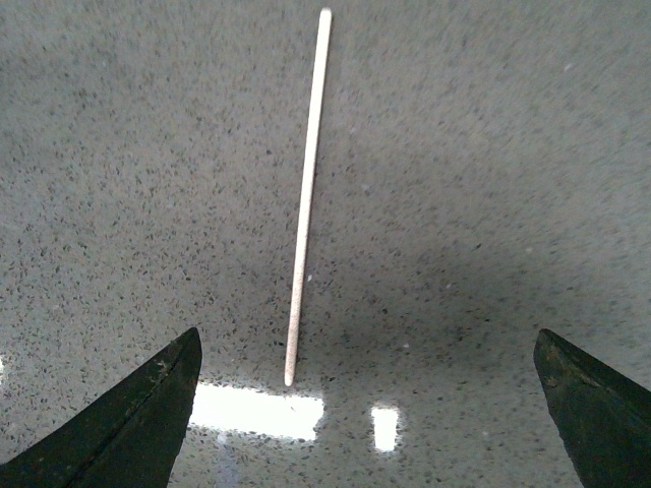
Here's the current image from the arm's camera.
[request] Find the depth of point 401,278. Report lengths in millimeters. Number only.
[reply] 228
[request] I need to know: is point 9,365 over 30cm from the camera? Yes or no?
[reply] No
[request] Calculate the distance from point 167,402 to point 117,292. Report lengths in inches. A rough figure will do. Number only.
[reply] 7
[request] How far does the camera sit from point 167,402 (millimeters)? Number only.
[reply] 81
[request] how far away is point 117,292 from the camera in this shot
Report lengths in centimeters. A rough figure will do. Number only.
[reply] 23
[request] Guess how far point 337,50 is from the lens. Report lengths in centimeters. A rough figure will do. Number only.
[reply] 25
